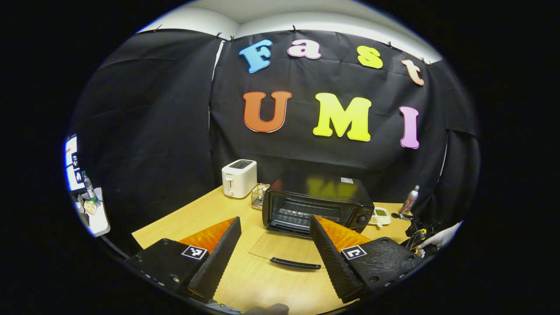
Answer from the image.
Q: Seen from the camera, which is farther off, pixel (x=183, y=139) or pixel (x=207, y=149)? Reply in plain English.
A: From the camera's viewpoint, the farther of pixel (x=183, y=139) and pixel (x=207, y=149) is pixel (x=207, y=149).
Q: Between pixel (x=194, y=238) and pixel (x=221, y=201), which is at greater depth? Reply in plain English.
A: Of pixel (x=194, y=238) and pixel (x=221, y=201), the one with the larger depth is pixel (x=221, y=201).
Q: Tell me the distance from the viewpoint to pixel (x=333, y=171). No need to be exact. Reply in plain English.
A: Pixel (x=333, y=171) appears at a camera distance of 74 cm.
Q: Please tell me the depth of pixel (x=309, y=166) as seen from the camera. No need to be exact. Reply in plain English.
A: Pixel (x=309, y=166) lies at roughly 78 cm from the camera.
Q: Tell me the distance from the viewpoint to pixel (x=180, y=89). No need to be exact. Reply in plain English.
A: Seen from the camera, pixel (x=180, y=89) lies at a depth of 58 cm.
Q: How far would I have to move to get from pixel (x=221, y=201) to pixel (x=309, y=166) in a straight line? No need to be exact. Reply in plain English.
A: A straight line from pixel (x=221, y=201) to pixel (x=309, y=166) would be 51 cm long.
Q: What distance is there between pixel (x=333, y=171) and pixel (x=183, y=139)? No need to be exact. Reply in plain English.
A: Taking depth into account, pixel (x=333, y=171) and pixel (x=183, y=139) are 91 cm apart.
